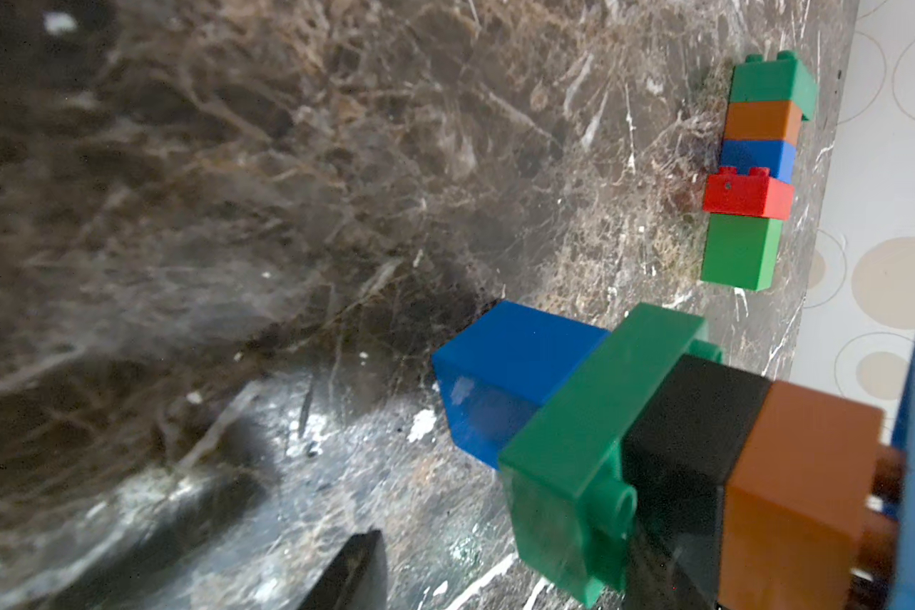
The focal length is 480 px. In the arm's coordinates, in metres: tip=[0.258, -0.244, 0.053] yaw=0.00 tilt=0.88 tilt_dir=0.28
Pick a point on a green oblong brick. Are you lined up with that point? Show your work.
Green oblong brick: at (570, 499)
Going straight down, the gripper lands at: (370, 467)
Offset right in the image ≈ 0.006 m
Offset up in the image ≈ 0.016 m (measured parallel to the ground, though from here the point appears below the landing spot)
Image right, in the arm's axes = (cos(yaw), sin(yaw)) = (cos(0.00), sin(0.00)) = (1.000, 0.000)
Image up, in the arm's axes = (-sin(yaw), cos(yaw)) = (0.000, 1.000)
Move = offset right * image right + offset up * image up = 0.006 * (1.000, 0.000) + 0.016 * (0.000, 1.000) = (0.006, 0.016) m
Target = tip + move = (0.258, -0.244) + (0.006, 0.016) = (0.264, -0.228) m
Distance to move = sqrt(0.006^2 + 0.016^2) = 0.017 m
Lined up (within 0.02 m)? 0.017 < 0.02, so yes
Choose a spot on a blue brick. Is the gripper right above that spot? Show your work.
Blue brick: at (518, 353)
Going straight down, the gripper lands at: (370, 467)
Offset right in the image ≈ 0.033 m
Offset up in the image ≈ 0.025 m
Image right, in the arm's axes = (cos(yaw), sin(yaw)) = (cos(0.00), sin(0.00)) = (1.000, 0.000)
Image up, in the arm's axes = (-sin(yaw), cos(yaw)) = (0.000, 1.000)
Move = offset right * image right + offset up * image up = 0.033 * (1.000, 0.000) + 0.025 * (0.000, 1.000) = (0.033, 0.025) m
Target = tip + move = (0.258, -0.244) + (0.033, 0.025) = (0.291, -0.219) m
Distance to move = sqrt(0.033^2 + 0.025^2) = 0.041 m
Lined up (within 0.02 m)? 0.041 >= 0.02, so no
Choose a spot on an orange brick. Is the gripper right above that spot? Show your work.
Orange brick: at (799, 487)
Going straight down, the gripper lands at: (370, 467)
Offset right in the image ≈ 0.026 m
Offset up in the image ≈ 0.022 m (measured parallel to the ground, though from here the point appears below the landing spot)
Image right, in the arm's axes = (cos(yaw), sin(yaw)) = (cos(0.00), sin(0.00)) = (1.000, 0.000)
Image up, in the arm's axes = (-sin(yaw), cos(yaw)) = (0.000, 1.000)
Move = offset right * image right + offset up * image up = 0.026 * (1.000, 0.000) + 0.022 * (0.000, 1.000) = (0.026, 0.022) m
Target = tip + move = (0.258, -0.244) + (0.026, 0.022) = (0.284, -0.222) m
Distance to move = sqrt(0.026^2 + 0.022^2) = 0.034 m
Lined up (within 0.02 m)? 0.034 >= 0.02, so no
